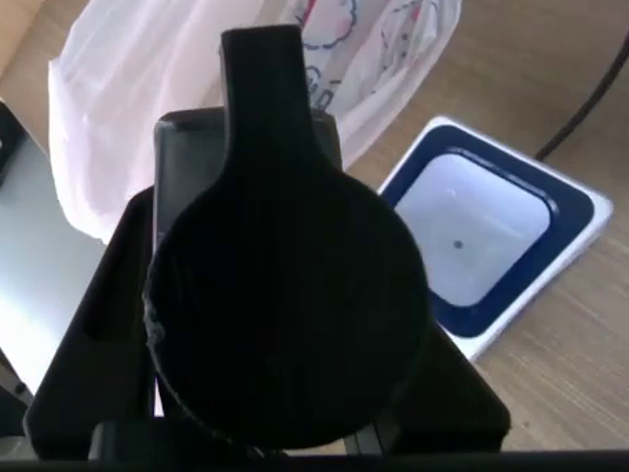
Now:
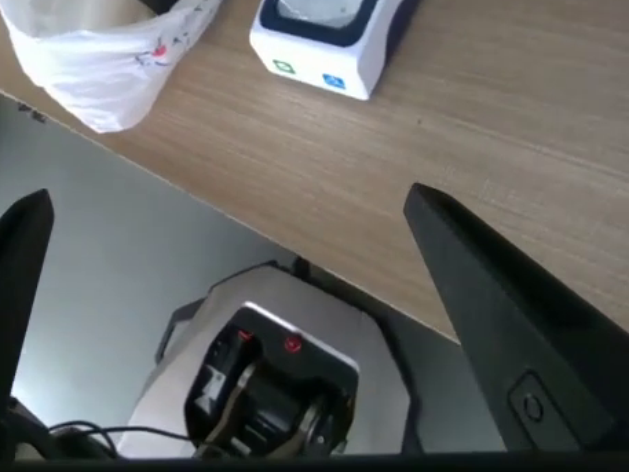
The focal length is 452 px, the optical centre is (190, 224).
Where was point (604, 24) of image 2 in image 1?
out of view
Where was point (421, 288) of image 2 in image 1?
out of view
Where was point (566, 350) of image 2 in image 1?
on the gripper
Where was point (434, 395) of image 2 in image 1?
out of view
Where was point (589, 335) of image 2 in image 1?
on the gripper
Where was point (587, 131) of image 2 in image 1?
out of view
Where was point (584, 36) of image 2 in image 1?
out of view
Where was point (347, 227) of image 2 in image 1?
out of view
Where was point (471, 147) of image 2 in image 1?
out of view
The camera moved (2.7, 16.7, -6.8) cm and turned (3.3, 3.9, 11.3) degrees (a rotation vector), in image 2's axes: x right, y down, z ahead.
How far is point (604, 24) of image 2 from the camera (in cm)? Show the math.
Same point in image 1: out of view, so can't triangulate
Depth by eye: about 27.5 cm
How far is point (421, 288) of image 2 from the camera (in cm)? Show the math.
Same point in image 1: out of view, so can't triangulate
Depth by eye: about 30.3 cm
